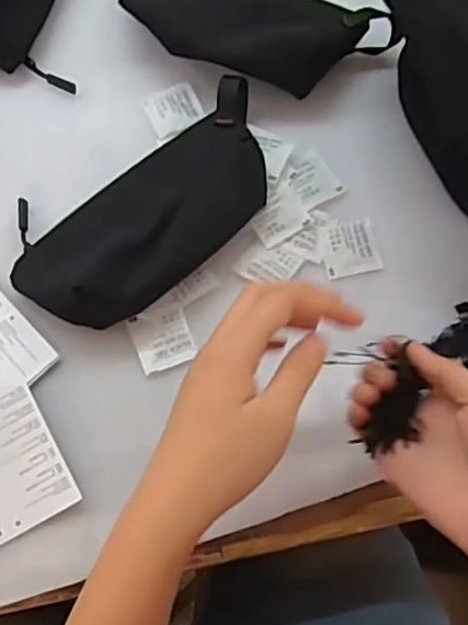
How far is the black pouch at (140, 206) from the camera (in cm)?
43.8
